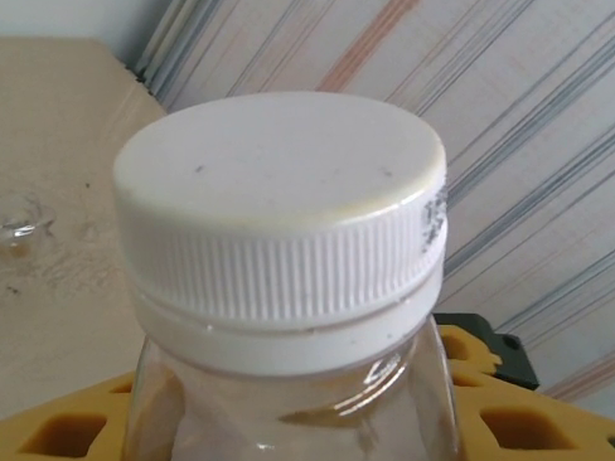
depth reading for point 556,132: 23.4 inches
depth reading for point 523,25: 22.5 inches
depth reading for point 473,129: 24.9 inches
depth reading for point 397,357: 2.6 inches
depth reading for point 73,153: 22.0 inches
